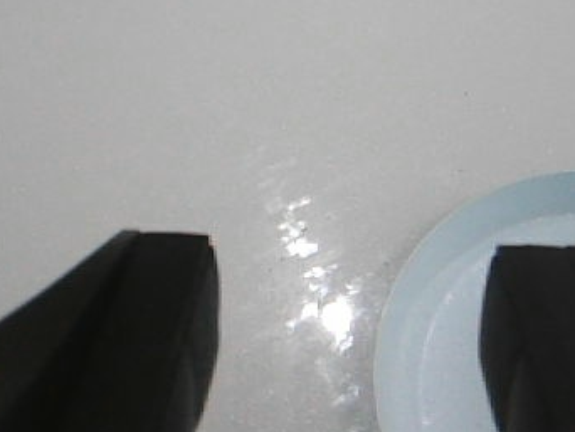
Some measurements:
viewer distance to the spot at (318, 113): 42.7 cm
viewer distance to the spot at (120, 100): 45.6 cm
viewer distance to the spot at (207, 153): 42.3 cm
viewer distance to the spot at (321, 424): 33.2 cm
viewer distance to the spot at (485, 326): 11.4 cm
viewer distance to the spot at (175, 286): 10.5 cm
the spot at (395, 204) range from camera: 38.6 cm
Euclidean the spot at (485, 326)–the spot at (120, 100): 37.0 cm
